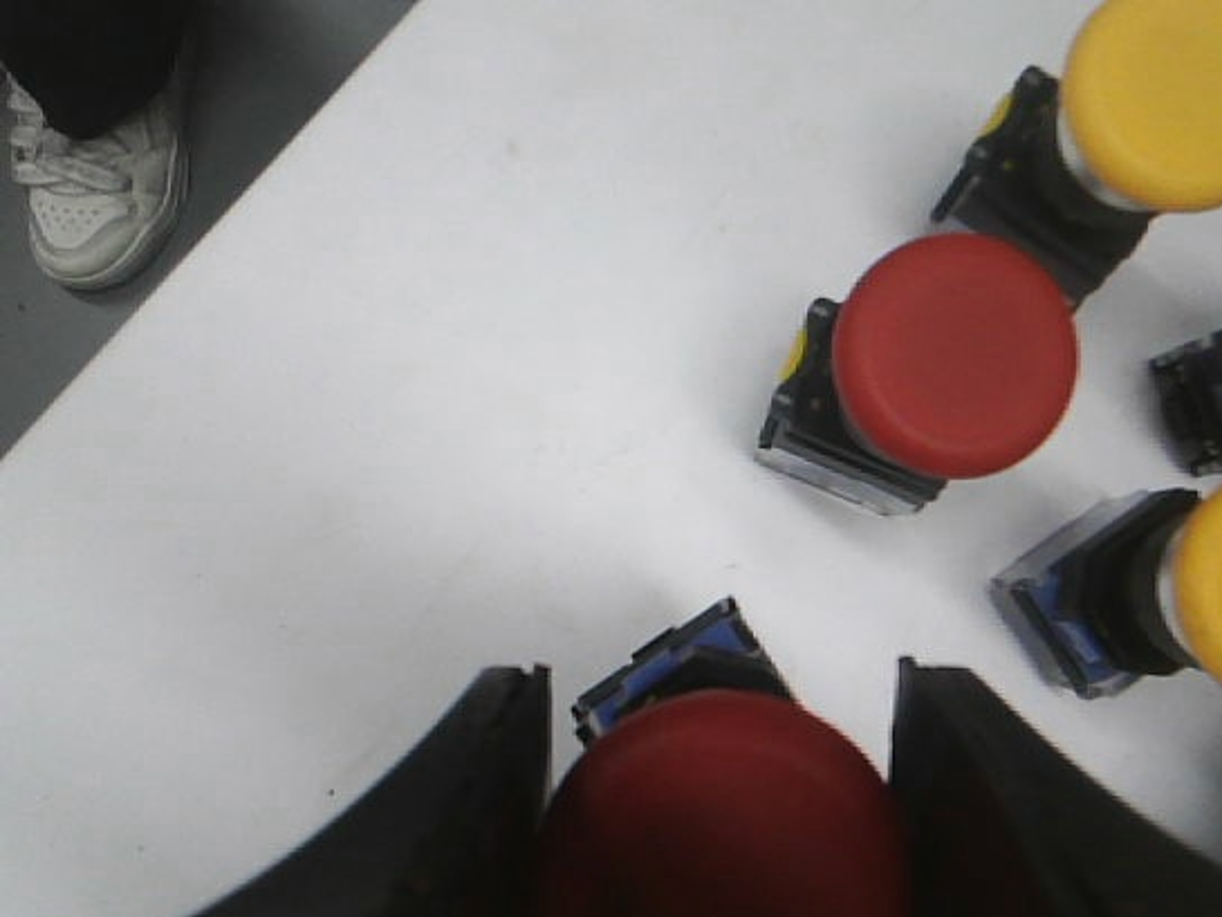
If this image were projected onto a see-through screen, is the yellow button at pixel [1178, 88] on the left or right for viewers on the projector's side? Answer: right
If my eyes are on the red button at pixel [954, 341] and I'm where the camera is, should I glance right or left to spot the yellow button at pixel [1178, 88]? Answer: right
